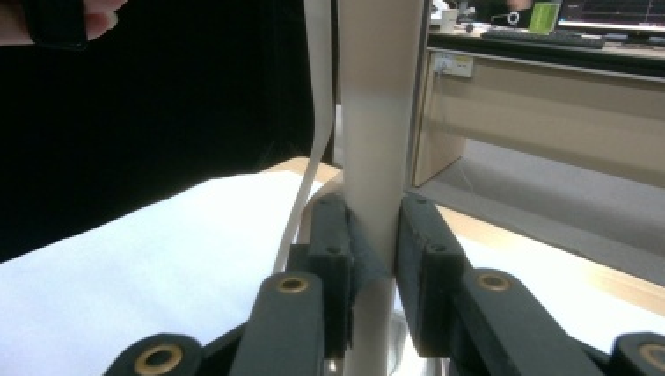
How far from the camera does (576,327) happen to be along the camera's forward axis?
35.6 cm

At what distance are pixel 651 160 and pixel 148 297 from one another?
149.6 centimetres

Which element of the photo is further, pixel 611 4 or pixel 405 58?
pixel 611 4

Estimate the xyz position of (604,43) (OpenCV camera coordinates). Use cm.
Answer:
(95.6, -51.0, 134.6)

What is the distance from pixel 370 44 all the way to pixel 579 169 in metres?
2.352

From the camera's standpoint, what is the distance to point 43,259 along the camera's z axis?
0.417m

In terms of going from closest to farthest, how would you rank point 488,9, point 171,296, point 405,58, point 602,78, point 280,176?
point 405,58 < point 171,296 < point 280,176 < point 602,78 < point 488,9

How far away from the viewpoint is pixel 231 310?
0.362 m

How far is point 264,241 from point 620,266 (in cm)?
142.6

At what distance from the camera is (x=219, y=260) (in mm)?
426

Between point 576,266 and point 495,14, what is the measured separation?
1.805 metres

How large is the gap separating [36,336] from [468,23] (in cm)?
192.3

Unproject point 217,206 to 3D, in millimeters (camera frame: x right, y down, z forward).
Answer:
(-159, 26, 527)

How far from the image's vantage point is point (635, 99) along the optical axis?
1.200 m

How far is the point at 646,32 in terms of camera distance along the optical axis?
1376mm

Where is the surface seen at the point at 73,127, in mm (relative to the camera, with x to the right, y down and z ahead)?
(-501, -117, 736)

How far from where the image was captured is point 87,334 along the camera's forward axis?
0.331m

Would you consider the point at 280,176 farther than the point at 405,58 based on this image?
Yes

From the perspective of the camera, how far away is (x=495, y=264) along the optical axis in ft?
1.429

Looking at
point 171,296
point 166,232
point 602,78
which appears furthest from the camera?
point 602,78

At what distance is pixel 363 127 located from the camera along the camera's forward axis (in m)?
0.072

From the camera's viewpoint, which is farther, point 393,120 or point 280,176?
point 280,176

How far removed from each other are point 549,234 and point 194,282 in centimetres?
148.8
